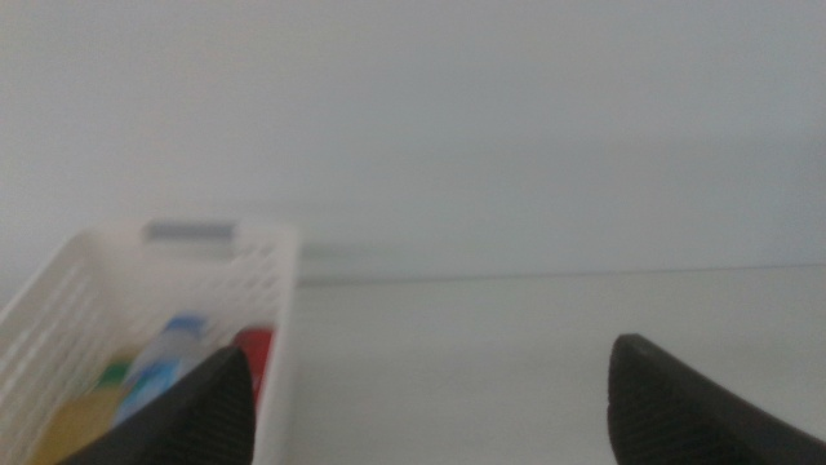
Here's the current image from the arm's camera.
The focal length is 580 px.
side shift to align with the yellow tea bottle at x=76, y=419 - 0.261 m to the left
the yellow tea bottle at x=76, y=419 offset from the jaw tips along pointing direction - 0.267 m
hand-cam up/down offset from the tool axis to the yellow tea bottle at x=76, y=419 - 0.227 m down
